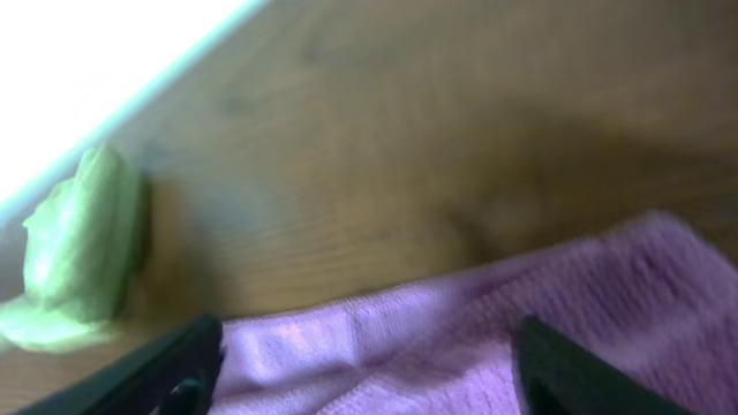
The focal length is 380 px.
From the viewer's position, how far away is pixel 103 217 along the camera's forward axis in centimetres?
31.3

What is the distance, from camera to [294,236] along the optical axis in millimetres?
222

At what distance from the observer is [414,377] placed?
0.154m

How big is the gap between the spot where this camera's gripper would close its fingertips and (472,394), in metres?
0.069

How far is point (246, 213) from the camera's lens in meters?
0.257

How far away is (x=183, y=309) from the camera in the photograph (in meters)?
0.268

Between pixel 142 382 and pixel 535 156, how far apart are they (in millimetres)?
150

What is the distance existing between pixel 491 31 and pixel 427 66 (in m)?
0.036

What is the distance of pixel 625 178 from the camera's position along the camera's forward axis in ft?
0.436

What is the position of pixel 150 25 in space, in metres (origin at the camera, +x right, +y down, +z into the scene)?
(-0.228, -0.191, 0.393)

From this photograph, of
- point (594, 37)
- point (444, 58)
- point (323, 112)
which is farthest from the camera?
point (323, 112)

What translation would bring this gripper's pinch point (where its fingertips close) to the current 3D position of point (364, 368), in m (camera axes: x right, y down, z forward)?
(0.000, 0.040, 0.076)

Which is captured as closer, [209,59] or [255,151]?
[255,151]

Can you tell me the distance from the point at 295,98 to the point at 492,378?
8.28 inches

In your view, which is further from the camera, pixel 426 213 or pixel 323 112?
pixel 323 112

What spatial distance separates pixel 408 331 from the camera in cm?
16.4

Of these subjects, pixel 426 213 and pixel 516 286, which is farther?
pixel 426 213

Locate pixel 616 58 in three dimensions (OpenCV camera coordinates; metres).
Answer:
(0.099, -0.058, 0.146)

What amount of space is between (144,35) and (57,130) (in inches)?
10.62

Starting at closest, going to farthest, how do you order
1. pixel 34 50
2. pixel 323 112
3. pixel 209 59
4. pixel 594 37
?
1. pixel 594 37
2. pixel 323 112
3. pixel 209 59
4. pixel 34 50

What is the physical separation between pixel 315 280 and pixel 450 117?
11.1 cm

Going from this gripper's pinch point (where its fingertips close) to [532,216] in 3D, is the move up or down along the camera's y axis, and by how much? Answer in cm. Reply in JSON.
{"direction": "up", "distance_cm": 3.1}

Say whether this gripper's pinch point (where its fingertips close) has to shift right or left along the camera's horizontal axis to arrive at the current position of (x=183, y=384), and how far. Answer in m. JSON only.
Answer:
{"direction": "left", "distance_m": 0.038}

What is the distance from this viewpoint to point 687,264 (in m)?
0.117

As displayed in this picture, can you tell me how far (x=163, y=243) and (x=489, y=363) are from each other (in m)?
0.279

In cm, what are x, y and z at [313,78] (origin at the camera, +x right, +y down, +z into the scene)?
(-3.6, -8.7, 25.7)

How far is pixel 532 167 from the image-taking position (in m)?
0.154
